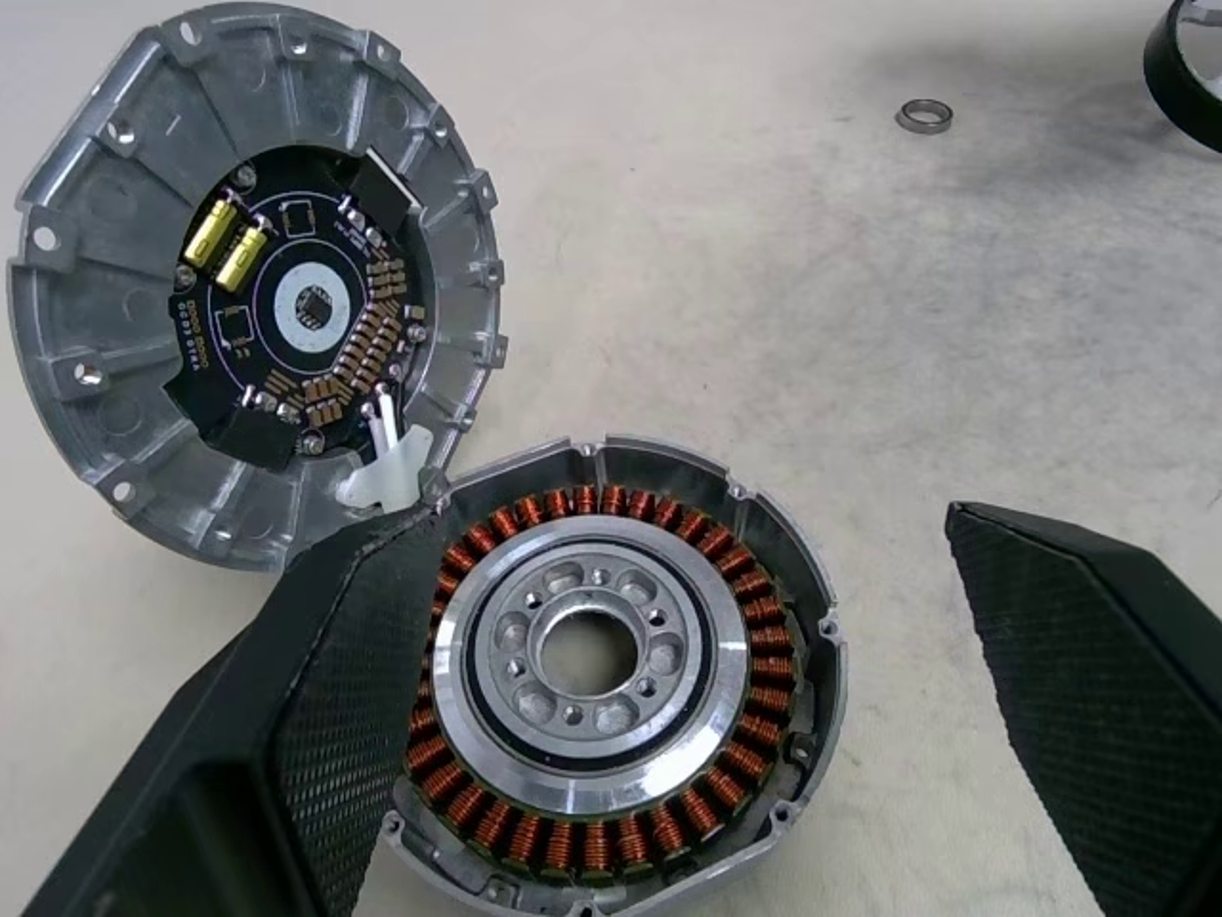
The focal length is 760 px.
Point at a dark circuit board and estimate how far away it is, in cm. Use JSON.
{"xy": [298, 272], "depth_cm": 14.1}
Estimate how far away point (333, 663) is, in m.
0.066
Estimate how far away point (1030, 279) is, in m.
0.231
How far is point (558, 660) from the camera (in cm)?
15.6
